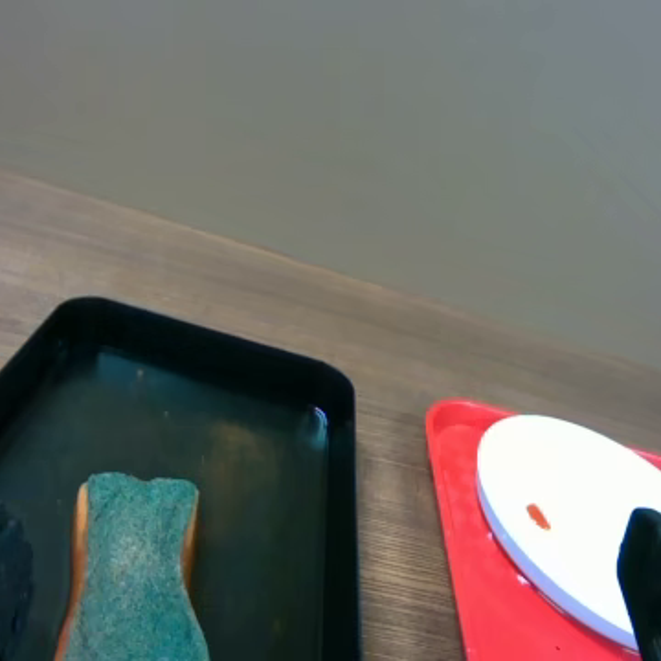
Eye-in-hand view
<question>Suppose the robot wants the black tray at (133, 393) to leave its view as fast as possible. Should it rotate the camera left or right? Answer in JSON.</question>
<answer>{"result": "right"}</answer>
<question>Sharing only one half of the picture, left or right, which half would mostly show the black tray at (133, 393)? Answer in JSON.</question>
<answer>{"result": "left"}</answer>
